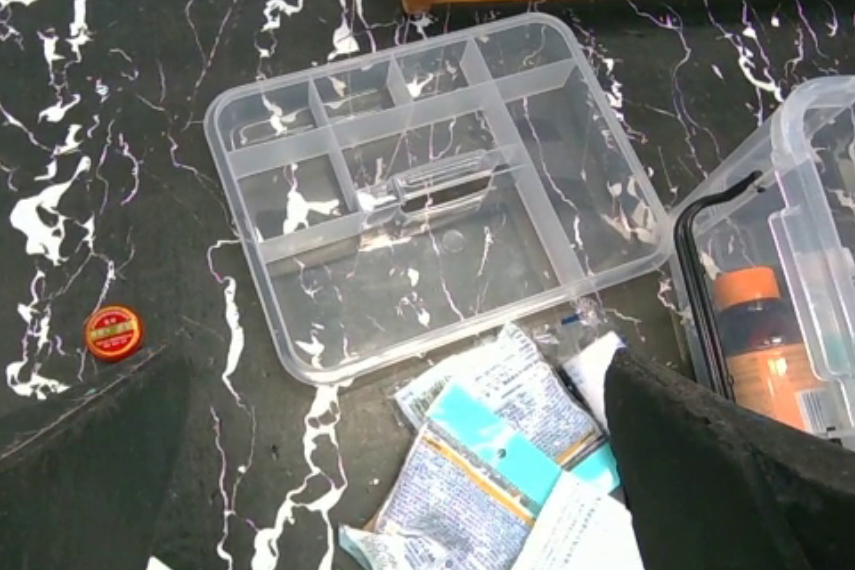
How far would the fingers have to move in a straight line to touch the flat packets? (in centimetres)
17.6 centimeters.
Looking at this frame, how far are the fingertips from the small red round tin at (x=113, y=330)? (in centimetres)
21.7 centimeters.
